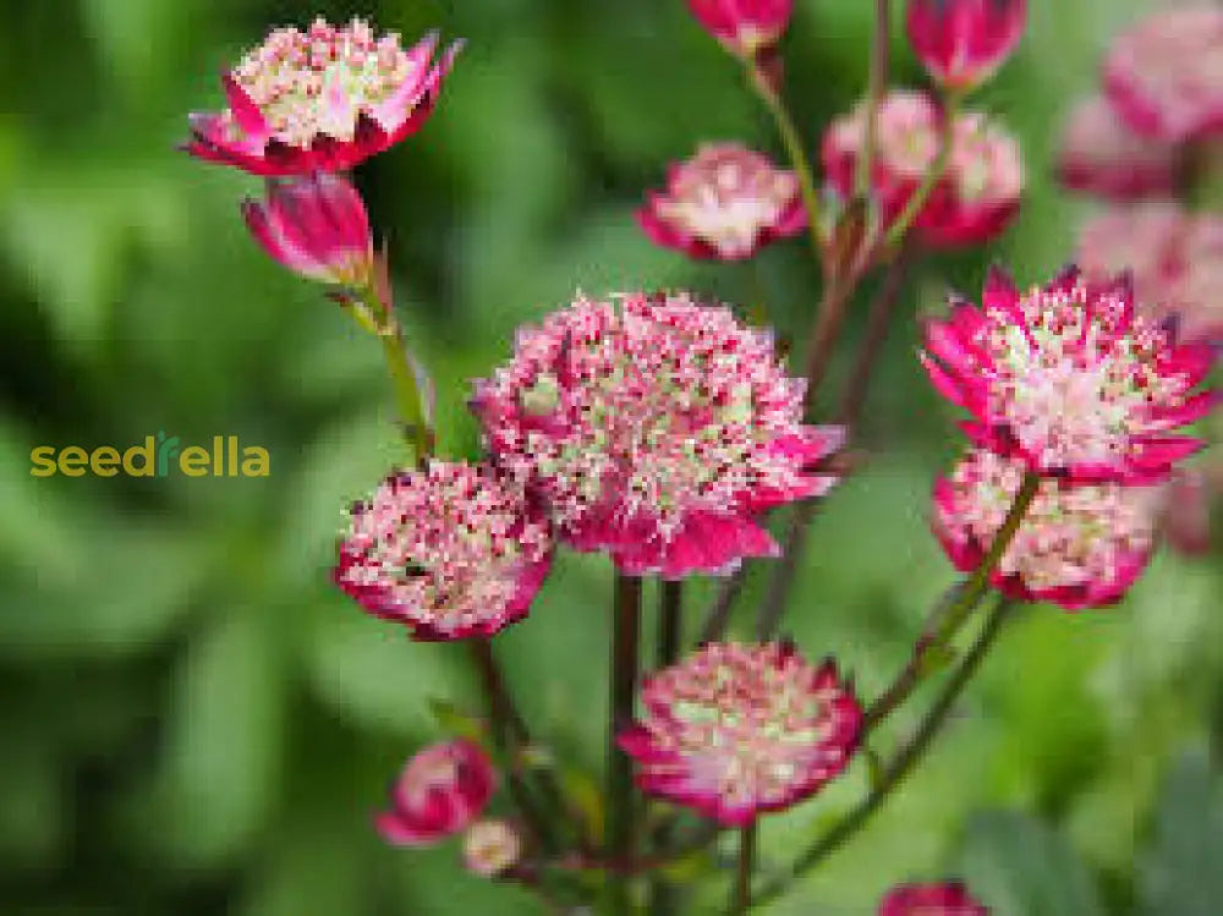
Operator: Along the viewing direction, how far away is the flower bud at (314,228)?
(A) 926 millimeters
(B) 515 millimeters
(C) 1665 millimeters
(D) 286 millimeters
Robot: D
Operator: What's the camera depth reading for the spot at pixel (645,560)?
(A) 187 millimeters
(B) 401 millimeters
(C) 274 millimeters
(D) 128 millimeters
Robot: C
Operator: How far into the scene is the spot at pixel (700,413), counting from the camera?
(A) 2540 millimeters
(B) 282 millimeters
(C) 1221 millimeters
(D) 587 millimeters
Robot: B
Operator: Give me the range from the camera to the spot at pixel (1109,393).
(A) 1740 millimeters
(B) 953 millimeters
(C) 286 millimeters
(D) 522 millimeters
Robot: C
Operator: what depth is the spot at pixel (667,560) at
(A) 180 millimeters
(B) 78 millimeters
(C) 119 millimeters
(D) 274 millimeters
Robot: D
